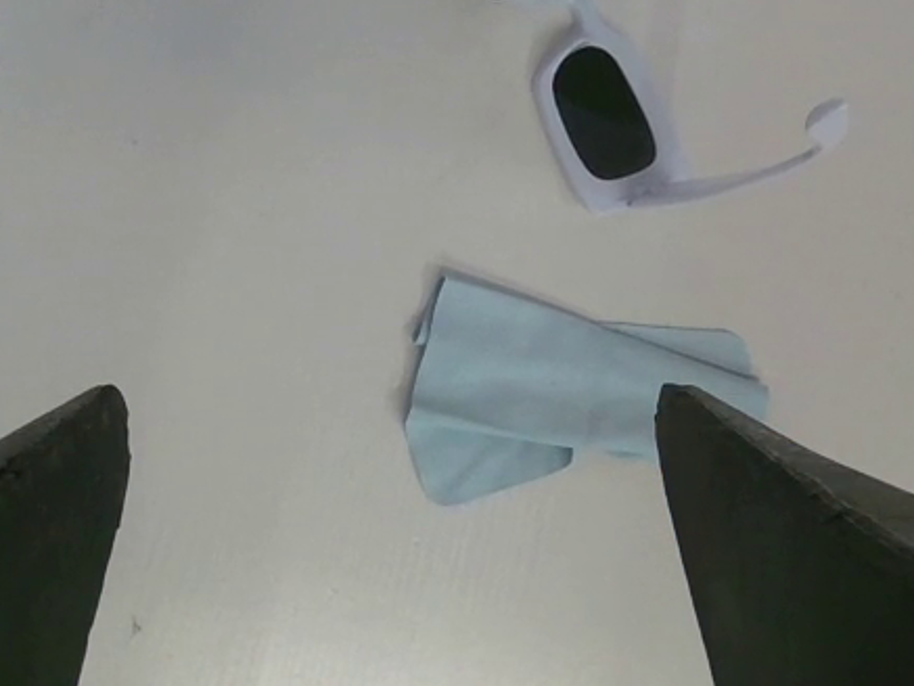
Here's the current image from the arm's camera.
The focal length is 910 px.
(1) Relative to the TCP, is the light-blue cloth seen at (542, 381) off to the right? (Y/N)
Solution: Y.
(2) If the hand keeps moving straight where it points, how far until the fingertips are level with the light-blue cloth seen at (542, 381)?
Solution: Roughly 0.102 m.
